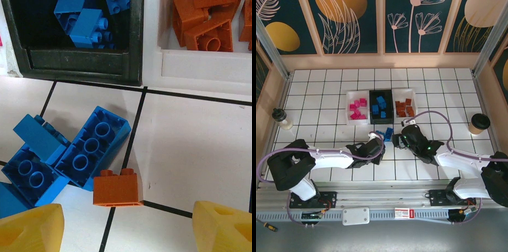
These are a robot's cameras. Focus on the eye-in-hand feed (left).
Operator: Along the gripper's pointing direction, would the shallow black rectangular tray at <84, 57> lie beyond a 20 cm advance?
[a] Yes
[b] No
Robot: [b] No
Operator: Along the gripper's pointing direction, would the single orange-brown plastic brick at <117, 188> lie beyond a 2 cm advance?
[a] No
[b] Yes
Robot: [b] Yes
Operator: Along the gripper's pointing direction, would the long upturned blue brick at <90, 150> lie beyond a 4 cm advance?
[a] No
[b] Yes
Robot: [b] Yes
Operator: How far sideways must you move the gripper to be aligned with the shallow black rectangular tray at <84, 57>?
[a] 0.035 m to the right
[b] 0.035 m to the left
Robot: [b] 0.035 m to the left
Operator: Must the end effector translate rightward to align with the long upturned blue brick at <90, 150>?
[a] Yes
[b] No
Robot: [b] No
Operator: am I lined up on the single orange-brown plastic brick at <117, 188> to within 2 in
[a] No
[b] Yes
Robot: [b] Yes
